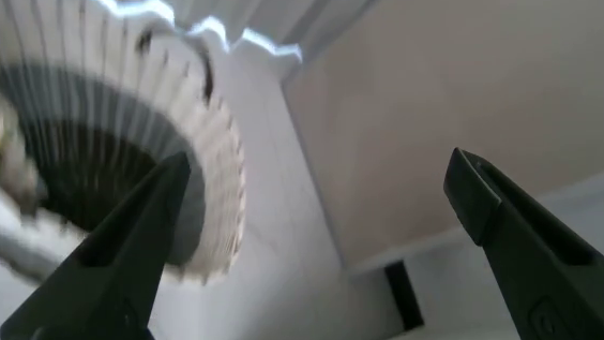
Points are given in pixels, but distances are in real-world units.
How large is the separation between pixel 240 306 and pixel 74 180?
1.708 ft

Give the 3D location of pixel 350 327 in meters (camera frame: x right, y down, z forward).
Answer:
(0.157, 0.507, 1.120)

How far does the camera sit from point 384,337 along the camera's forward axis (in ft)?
3.895

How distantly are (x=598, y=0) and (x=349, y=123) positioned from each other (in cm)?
67.8

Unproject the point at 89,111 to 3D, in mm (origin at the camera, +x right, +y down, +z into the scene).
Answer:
(-439, -122, 697)

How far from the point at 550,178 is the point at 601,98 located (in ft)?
0.640

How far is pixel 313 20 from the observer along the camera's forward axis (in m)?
1.467

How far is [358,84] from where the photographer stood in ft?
3.863

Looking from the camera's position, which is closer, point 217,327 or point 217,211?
point 217,211

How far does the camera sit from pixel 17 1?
1.656ft

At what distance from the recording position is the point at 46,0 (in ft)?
1.690

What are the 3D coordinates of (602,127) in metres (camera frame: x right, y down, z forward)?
(0.644, -0.092, 0.753)

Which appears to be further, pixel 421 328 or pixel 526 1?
pixel 421 328

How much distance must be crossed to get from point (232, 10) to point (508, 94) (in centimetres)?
96.5

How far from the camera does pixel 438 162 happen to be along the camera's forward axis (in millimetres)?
989

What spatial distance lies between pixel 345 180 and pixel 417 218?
274mm

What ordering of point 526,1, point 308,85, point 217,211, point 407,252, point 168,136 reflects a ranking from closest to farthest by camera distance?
point 217,211 → point 168,136 → point 526,1 → point 407,252 → point 308,85

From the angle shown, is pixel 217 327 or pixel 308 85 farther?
pixel 308 85

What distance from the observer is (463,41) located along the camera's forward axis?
3.127 feet

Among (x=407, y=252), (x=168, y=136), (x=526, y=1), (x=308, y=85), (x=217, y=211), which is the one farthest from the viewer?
(x=308, y=85)

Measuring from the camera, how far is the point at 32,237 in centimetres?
37.9

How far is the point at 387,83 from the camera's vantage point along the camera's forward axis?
1103 mm

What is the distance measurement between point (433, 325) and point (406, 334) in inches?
3.73
